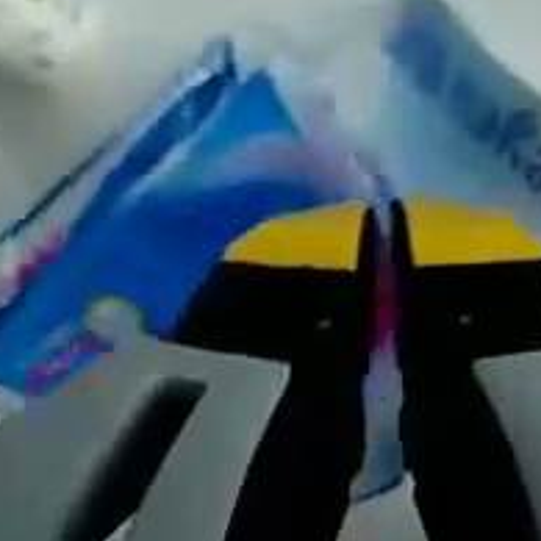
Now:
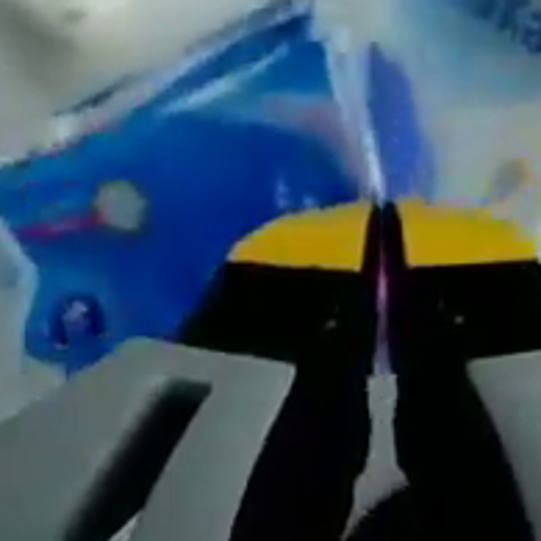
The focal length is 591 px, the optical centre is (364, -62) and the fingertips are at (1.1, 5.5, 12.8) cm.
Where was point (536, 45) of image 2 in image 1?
[540, 183]
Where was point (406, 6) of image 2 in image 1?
[394, 107]
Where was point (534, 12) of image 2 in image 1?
[539, 146]
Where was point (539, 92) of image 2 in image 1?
[538, 219]
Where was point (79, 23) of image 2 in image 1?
[47, 68]
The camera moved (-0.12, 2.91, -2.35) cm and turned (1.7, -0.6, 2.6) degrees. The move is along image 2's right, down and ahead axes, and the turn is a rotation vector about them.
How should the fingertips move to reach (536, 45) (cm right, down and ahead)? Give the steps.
Same point in image 1: (540, 183)
Lens distortion: too large to triangulate
Depth by eye ≈ 14.4 cm
Right of the camera ≈ 4.4 cm
Down from the camera ≈ 2.7 cm
Offset = (right, down, depth) - fingertips = (4.4, 2.7, 14.4) - (1.1, 5.5, 12.8) = (3.3, -2.8, 1.6) cm
Between the fingers? no
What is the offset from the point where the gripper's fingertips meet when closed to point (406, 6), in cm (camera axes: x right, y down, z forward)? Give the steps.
Same point in image 1: (394, 107)
Lens distortion: small
With the camera's turn undone = (394, 107) rotated by (-1.7, 0.6, -2.6) degrees = (409, 125)
Disparity in y = 125 - 6 = 119 px
Pixels from centre = 125 - (-62) = 187 px
Depth = (focal length · move down - pixels from centre · move ahead) / disparity = (591 · 2.91 - 187 · (-2.35)) / 119 = (1719.81 - (-439.45)) / 119 = 2159.26 / 119 = 18.1 cm
Right of the camera = (x - centre x) · depth / focal length = (406 - 364) · 18.1 / 591 = 1.3 cm
Down from the camera = (y - centre y) · depth / focal length = (6 - (-62)) · 18.1 / 591 = 2.1 cm
Offset = (right, down, depth) - fingertips = (1.3, 2.1, 18.1) - (1.1, 5.5, 12.8) = (0.2, -3.4, 5.3) cm
Between the fingers? no
